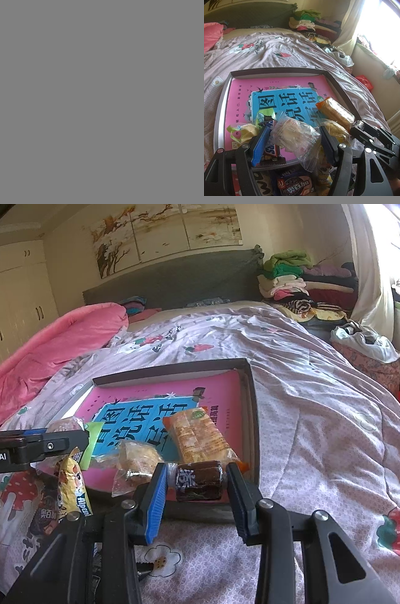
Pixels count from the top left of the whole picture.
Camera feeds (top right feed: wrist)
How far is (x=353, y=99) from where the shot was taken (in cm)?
28.4

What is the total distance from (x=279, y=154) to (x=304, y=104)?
0.12m

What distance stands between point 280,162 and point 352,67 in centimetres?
160.5

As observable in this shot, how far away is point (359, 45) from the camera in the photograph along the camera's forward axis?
1.28m

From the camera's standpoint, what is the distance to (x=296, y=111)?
0.640 ft

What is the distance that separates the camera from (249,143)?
2.77 inches

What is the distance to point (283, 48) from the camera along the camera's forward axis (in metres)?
0.47

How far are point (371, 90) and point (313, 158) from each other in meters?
1.56

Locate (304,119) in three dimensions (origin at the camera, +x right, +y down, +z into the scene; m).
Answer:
(0.006, 0.044, 0.187)

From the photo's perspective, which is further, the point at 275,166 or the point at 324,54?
the point at 324,54

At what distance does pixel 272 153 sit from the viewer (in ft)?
0.36

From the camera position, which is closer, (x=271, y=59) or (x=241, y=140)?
(x=241, y=140)

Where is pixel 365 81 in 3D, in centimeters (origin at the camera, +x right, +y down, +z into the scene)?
(100.8, -28.0, 121.1)

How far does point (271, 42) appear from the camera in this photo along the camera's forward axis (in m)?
0.48

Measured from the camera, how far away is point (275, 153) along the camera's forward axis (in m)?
0.11

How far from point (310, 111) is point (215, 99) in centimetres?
22.4

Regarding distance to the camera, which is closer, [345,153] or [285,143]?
[345,153]
